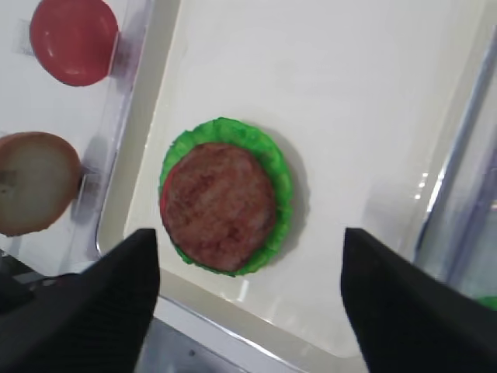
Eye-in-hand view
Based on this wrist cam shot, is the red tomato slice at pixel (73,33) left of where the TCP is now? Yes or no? Yes.
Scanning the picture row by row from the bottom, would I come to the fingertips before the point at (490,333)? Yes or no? No.
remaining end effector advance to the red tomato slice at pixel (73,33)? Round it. 23 cm.
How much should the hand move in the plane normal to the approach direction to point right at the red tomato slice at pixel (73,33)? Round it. Left 14 cm; up 6 cm.
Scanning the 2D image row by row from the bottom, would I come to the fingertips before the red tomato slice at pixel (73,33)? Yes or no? Yes.
